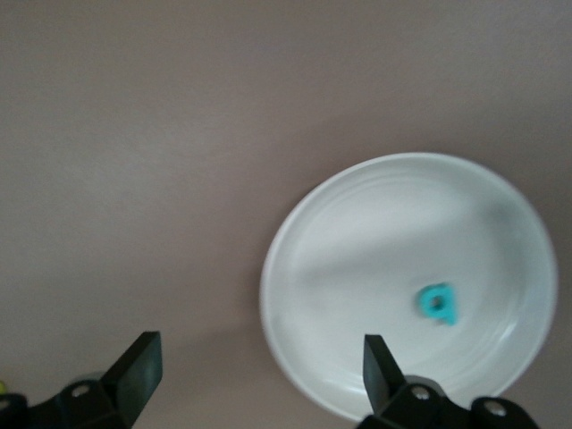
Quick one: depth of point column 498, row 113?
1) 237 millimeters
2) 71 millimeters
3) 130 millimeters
1

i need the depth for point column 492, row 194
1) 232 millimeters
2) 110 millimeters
1

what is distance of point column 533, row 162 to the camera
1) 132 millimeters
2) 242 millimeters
2

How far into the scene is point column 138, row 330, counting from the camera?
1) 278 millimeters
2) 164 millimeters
1

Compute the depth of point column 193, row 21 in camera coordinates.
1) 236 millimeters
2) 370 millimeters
1

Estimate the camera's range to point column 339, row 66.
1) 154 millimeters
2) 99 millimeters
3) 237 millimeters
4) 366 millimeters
3

